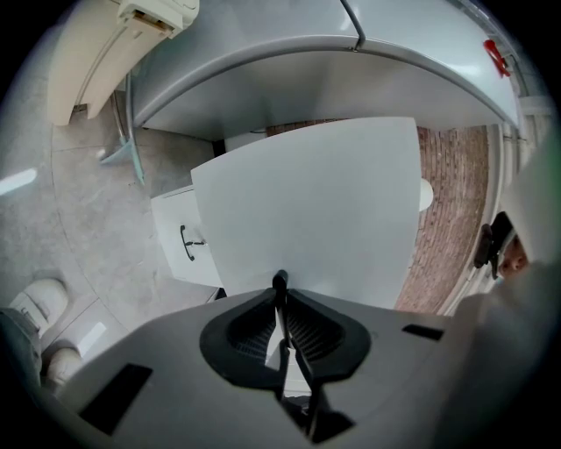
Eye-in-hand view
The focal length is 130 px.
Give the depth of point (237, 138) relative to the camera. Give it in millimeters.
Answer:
704 millimeters
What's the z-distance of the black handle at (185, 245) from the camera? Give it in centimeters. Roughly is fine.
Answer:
32 centimeters
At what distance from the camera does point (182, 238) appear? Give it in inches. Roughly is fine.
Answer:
13 inches
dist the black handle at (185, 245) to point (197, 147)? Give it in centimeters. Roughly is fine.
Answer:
57 centimeters
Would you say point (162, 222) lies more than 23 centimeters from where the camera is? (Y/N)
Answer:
Y
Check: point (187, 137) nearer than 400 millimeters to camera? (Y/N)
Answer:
N
